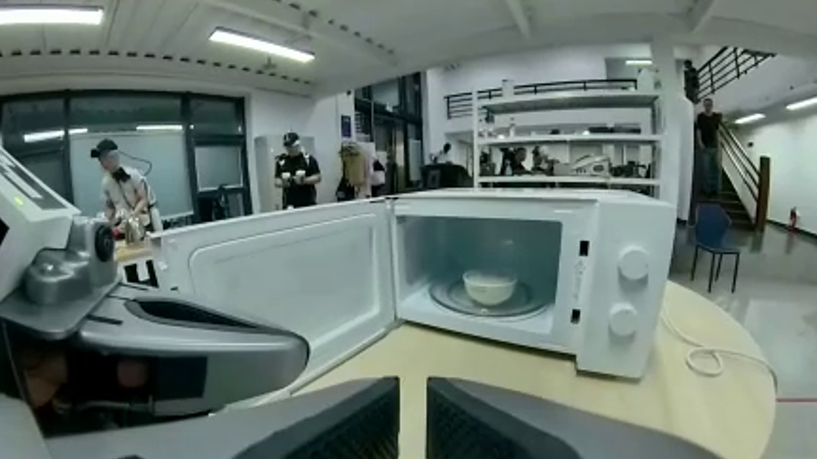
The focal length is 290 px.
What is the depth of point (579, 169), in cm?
277.7
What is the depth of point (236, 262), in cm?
30.4
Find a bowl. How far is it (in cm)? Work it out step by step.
Location: (488, 291)
Edge pixels: (465, 286), (513, 294)
Size in pixels = sqrt((513 - 465)^2 + (294 - 286)^2) = 49 px
Physical size ≈ 9.0 cm
Depth = focal length * physical size / size in pixels = 290 * 9.0 / 49 = 53.3 cm
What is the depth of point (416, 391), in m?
0.38
